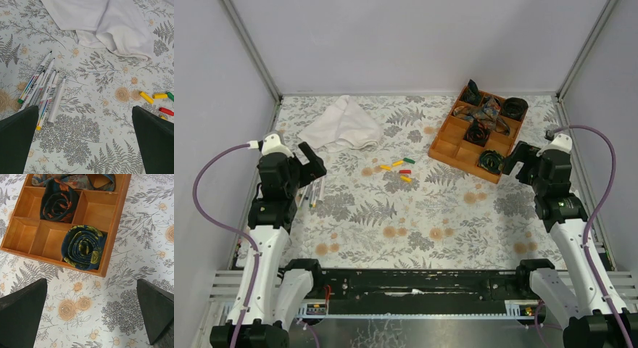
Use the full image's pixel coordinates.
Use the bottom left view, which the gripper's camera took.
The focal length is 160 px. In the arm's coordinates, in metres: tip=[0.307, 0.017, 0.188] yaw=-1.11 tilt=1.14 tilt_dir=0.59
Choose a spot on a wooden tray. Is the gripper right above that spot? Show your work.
Wooden tray: pixel (115, 232)
Spot straight below the gripper: (117, 292)
Offset right in the picture ≈ 0.003 m
Offset up in the picture ≈ 0.128 m
Picture right, in the arm's axes = (cos(yaw), sin(yaw)) = (cos(-1.11), sin(-1.11)) = (0.445, -0.896)
Picture up, in the arm's axes = (-sin(yaw), cos(yaw)) = (0.896, 0.445)
Move = offset right × picture right + offset up × picture up = 0.003 × (0.445, -0.896) + 0.128 × (0.896, 0.445) = (0.116, 0.054) m
New position = tip + move = (0.307, 0.017) + (0.116, 0.054) = (0.423, 0.071) m
Distance to move = √(0.116² + 0.054²) = 0.128 m
Lined up (within 0.02 m)? 0.128 ≥ 0.02, so no
